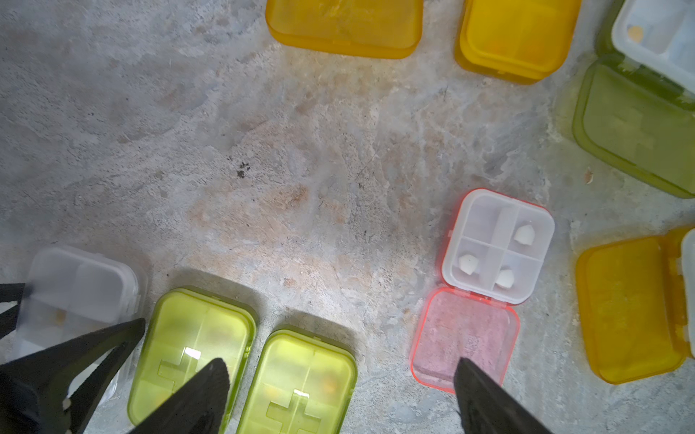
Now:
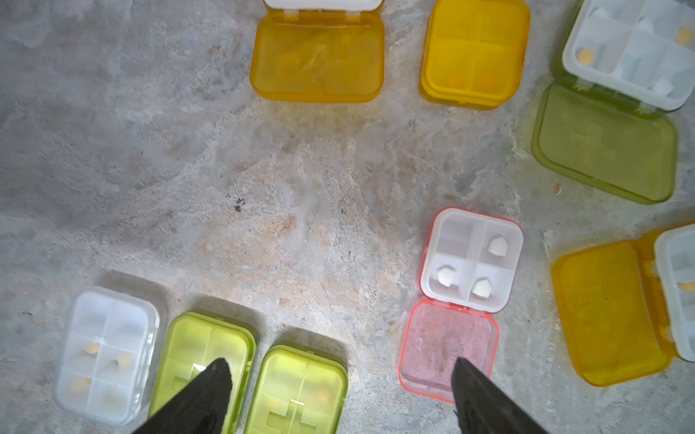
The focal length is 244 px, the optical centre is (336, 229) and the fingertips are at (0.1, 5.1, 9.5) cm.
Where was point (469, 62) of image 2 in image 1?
[515, 25]
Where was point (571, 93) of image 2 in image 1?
[614, 74]
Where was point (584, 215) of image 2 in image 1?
[612, 207]
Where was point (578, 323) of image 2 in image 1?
[597, 319]
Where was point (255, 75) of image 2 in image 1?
[271, 15]
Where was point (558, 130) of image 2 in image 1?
[599, 112]
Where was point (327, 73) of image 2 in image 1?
[353, 25]
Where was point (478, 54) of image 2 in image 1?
[526, 17]
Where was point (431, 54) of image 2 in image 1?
[473, 12]
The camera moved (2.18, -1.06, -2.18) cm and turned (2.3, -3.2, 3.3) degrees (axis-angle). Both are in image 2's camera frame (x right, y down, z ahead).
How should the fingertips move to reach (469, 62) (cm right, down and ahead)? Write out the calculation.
In image 1: (515, 25)
Lens distortion: small
Corrected for the turn = (515, 25) rotated by (-2.3, 3.2, -3.3) degrees = (518, 23)
Disparity in x = 518 - 469 = 49 px
Pixels from centre = 518 - 336 = 182 px
Depth = (focal length × move right - pixels from centre × move ahead) / disparity = (244 × 2.18 - 182 × (-2.18)) / 49 = (531.92 - (-396.76)) / 49 = 928.68 / 49 = 19.0 cm
Right of the camera ≈ 10.4 cm
Down from the camera ≈ -12.1 cm
From the fingertips = (right, down, depth) - fingertips = (10.4, -12.1, 19.0) - (0.1, 5.1, 9.5) = (10.3, -17.2, 9.5) cm
Between the fingers? no
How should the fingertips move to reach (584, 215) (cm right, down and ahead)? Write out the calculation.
In image 1: (612, 207)
Lens distortion: small
Corrected for the turn = (612, 207) rotated by (-2.3, 3.2, -3.3) degrees = (642, 198)
Disparity in x = 642 - 584 = 58 px
Pixels from centre = 642 - 336 = 306 px
Depth = (focal length × move right - pixels from centre × move ahead) / disparity = (244 × 2.18 - 306 × (-2.18)) / 58 = (531.92 - (-667.08)) / 58 = 1199 / 58 = 20.7 cm
Right of the camera = (x - centre x) × depth / focal length = (584 - 336) × 20.7 / 244 = 21.0 cm
Down from the camera = (y - centre y) × depth / focal length = (215 - 229) × 20.7 / 244 = -1.2 cm
From the fingertips = (right, down, depth) - fingertips = (21.0, -1.2, 20.7) - (0.1, 5.1, 9.5) = (20.9, -6.3, 11.2) cm
Between the fingers? no
